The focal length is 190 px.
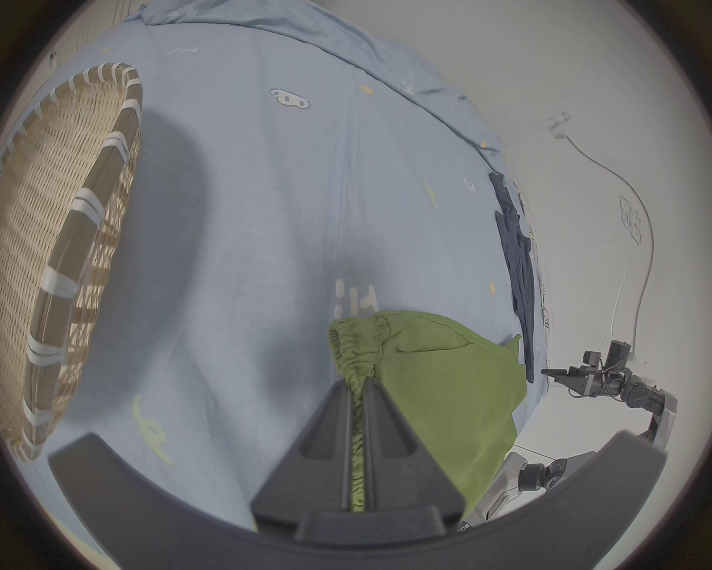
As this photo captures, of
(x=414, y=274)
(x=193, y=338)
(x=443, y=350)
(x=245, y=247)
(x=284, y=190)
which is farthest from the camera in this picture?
(x=414, y=274)

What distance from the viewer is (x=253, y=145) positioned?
0.137 metres

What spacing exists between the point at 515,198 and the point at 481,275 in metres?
0.798

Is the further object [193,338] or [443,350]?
[443,350]

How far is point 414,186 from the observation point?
25.0 cm

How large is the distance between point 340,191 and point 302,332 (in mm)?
136

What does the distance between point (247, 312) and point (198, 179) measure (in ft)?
0.367

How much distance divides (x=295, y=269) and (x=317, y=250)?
0.025 metres

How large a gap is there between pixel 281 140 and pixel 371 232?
0.130m

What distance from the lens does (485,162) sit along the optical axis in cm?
56.1

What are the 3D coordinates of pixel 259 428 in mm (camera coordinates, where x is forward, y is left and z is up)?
(105, 68, -100)

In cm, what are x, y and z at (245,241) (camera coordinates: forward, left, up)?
(12.5, 8.0, 3.1)

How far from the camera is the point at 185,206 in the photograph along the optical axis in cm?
10.4

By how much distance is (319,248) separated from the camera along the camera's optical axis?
0.511ft

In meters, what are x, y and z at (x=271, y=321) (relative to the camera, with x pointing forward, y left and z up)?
(0.126, 0.060, -0.026)

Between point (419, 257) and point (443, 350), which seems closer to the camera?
point (443, 350)

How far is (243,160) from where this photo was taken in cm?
13.1

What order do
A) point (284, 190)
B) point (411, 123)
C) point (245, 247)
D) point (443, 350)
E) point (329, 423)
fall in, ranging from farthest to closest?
point (411, 123), point (443, 350), point (284, 190), point (245, 247), point (329, 423)

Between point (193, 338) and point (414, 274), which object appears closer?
point (193, 338)

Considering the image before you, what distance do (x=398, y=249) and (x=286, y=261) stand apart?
0.119m

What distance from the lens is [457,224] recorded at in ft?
0.974

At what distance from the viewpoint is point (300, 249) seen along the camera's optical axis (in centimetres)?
14.7

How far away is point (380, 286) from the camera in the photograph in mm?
182
